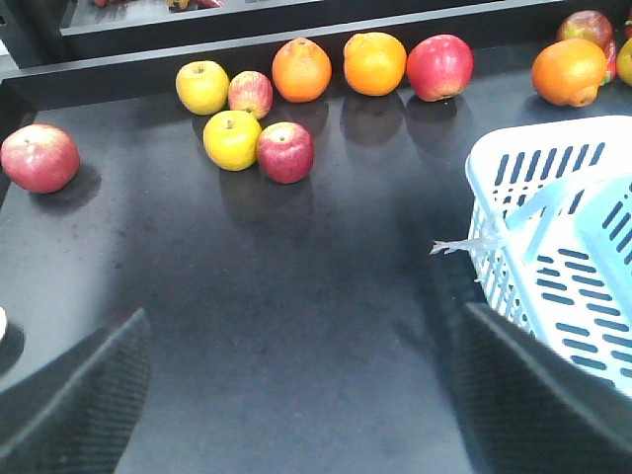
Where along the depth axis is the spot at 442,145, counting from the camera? That's 67.6cm.
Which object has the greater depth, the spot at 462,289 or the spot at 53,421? the spot at 462,289
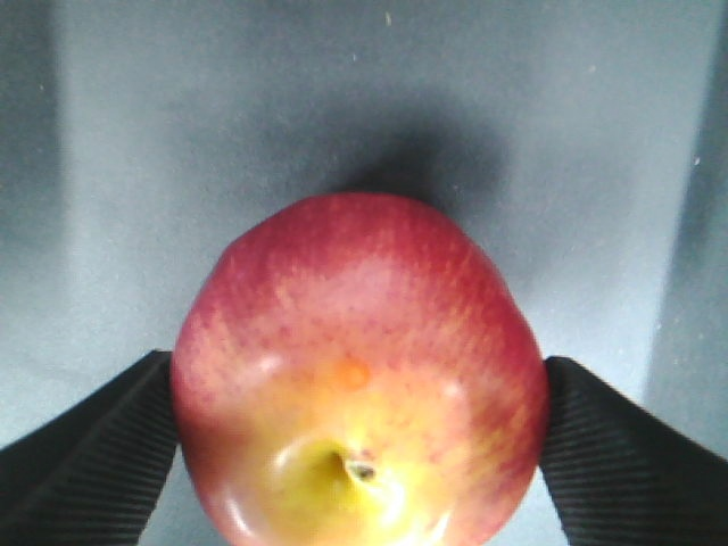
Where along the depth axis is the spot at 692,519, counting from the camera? That's 7.1cm.
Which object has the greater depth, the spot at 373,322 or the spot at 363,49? the spot at 363,49
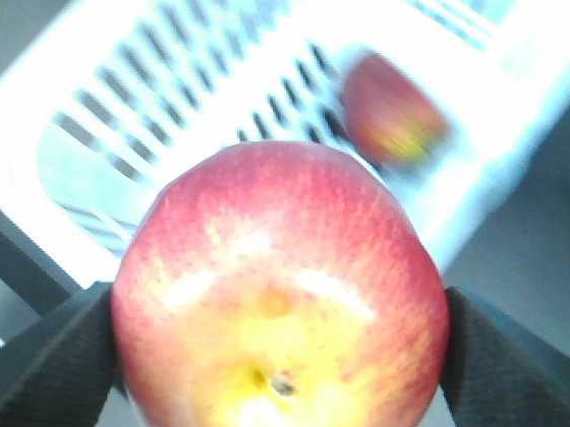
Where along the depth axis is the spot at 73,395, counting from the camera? That's 9.7cm.
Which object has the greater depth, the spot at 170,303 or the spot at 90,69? the spot at 90,69
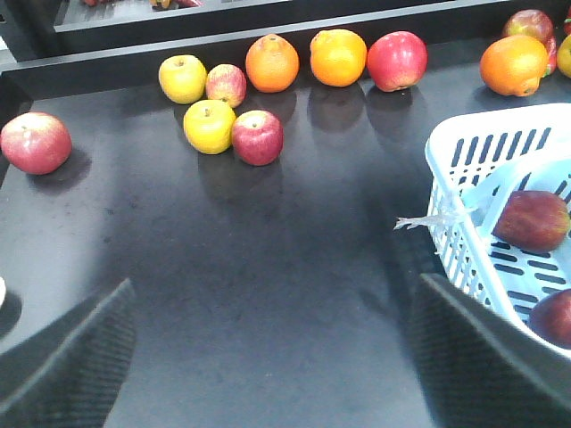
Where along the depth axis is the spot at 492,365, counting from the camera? That's 8.4cm.
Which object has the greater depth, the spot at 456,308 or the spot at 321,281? the spot at 321,281
